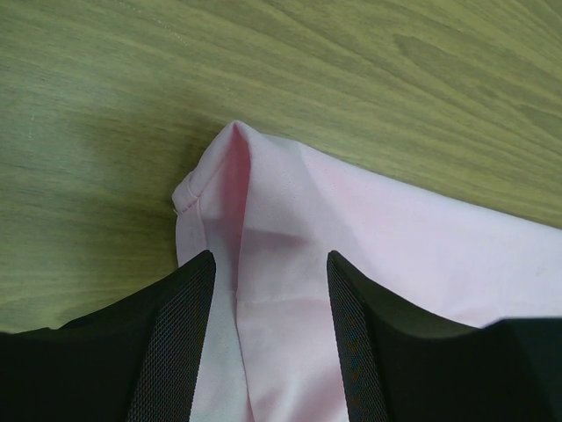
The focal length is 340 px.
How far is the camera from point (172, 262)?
0.544 ft

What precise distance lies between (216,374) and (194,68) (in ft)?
0.51

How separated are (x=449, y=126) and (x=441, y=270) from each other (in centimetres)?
9.7

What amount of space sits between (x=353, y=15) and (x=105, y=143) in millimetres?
137

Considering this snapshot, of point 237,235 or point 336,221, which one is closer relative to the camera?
point 237,235

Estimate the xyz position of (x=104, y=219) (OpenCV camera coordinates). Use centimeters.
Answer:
(-7.9, 0.1, 15.1)

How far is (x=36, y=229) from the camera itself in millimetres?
141

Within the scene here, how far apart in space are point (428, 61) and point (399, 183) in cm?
7.3

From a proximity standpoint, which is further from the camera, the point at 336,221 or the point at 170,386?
the point at 336,221

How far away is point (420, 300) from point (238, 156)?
16.2cm

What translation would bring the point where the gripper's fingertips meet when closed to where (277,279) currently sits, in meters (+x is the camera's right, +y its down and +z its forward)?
(0.002, 0.017, 0.035)

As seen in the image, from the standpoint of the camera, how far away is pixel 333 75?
0.18 metres

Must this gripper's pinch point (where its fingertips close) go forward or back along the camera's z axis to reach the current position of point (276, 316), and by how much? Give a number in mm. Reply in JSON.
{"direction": "forward", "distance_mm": 41}

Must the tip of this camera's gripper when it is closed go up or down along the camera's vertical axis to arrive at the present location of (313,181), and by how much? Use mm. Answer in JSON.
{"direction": "up", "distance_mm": 34}

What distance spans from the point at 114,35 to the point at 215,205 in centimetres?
8.1

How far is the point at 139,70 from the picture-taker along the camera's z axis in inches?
5.68

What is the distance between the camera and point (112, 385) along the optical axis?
6.4 cm

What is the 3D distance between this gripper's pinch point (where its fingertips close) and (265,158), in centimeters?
4.4

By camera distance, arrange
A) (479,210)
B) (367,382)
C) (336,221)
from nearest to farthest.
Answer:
1. (367,382)
2. (336,221)
3. (479,210)

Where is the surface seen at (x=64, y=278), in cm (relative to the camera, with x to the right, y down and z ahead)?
(-9.6, 2.7, 14.9)

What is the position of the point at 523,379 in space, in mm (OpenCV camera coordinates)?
(24, 16, 34)

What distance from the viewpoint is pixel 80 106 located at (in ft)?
0.46

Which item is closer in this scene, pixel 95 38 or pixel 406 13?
pixel 95 38

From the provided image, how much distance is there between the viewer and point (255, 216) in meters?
0.17

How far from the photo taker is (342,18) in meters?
0.17

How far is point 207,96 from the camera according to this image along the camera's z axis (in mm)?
157

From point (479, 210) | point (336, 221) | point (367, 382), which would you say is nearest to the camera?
point (367, 382)
